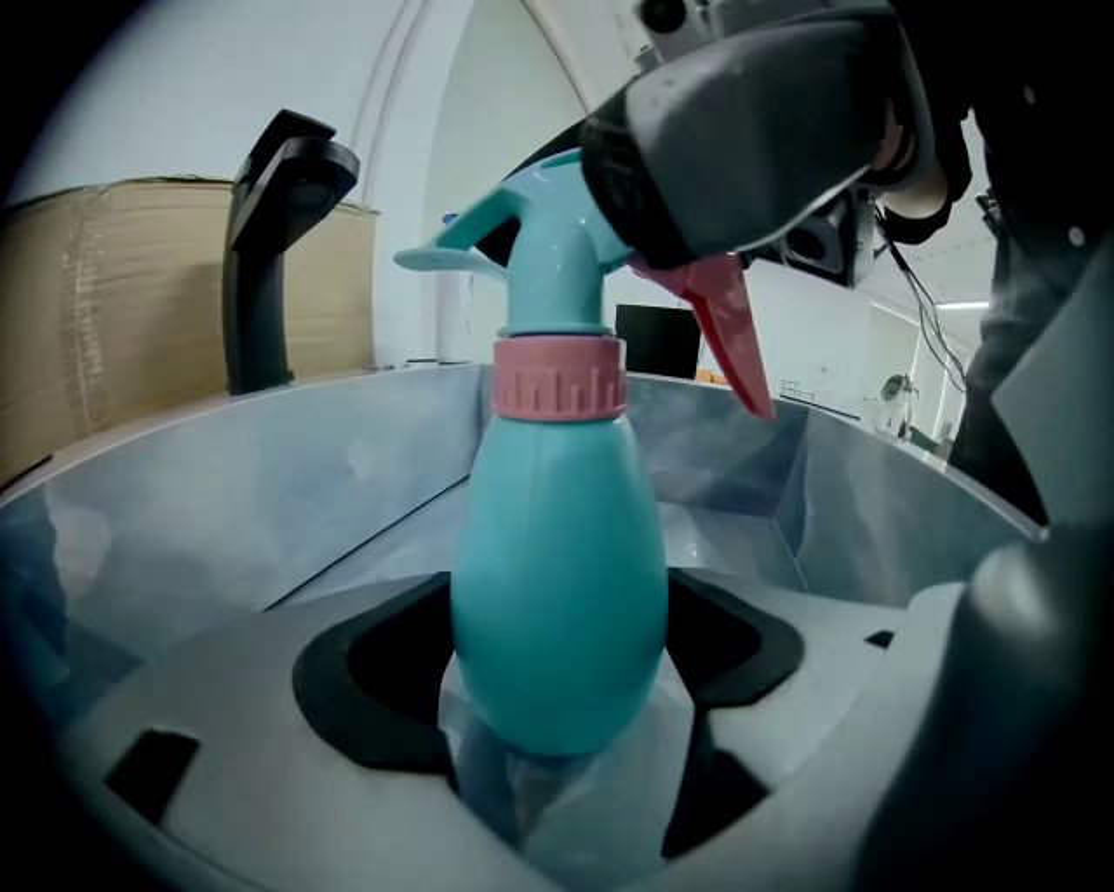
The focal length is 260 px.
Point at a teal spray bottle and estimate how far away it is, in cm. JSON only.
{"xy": [557, 591], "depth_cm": 6.7}
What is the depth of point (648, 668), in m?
0.079
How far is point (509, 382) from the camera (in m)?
0.072
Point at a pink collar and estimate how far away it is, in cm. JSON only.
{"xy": [557, 378], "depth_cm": 6.7}
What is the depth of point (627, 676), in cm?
7.4
